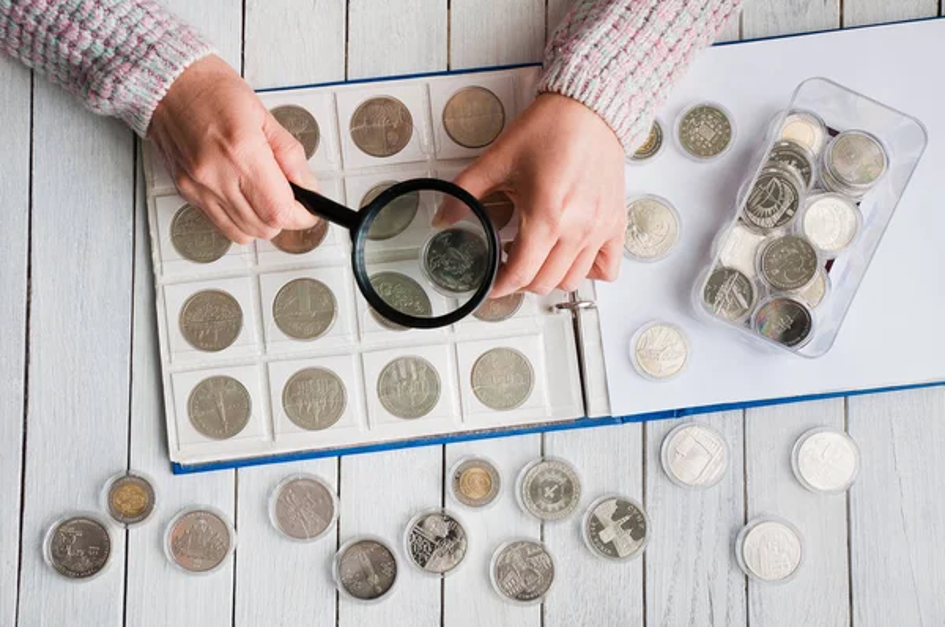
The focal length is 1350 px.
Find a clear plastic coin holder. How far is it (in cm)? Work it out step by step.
Location: (808, 216)
Edges: (748, 336), (871, 100)
Apparent span = sqrt((871 - 748)^2 + (336 - 100)^2) = 266 px
Physical span: about 12.9 cm
Depth = focal length * physical span / apparent span = 1350 * 12.9 / 266 = 65.5 cm
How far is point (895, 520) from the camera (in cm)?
67.6
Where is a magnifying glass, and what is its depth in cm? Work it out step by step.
Location: (416, 251)
Edges: (292, 188), (490, 289)
Apparent span = sqrt((490 - 292)^2 + (289 - 188)^2) = 222 px
Physical span: about 10.0 cm
Depth = focal length * physical span / apparent span = 1350 * 10.0 / 222 = 60.8 cm
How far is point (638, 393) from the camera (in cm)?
66.2
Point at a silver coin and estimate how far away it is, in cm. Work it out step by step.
Location: (826, 460)
Edges: (794, 449), (857, 471)
Apparent span = sqrt((857 - 794)^2 + (471 - 449)^2) = 67 px
Physical span: about 3.3 cm
Depth = focal length * physical span / apparent span = 1350 * 3.3 / 67 = 66.5 cm
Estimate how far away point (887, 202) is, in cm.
66.1
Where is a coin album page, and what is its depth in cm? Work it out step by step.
Location: (353, 328)
Edges: (164, 372), (514, 233)
Apparent span = sqrt((514 - 164)^2 + (372 - 233)^2) = 377 px
Physical span: about 18.3 cm
Depth = focal length * physical span / apparent span = 1350 * 18.3 / 377 = 65.5 cm
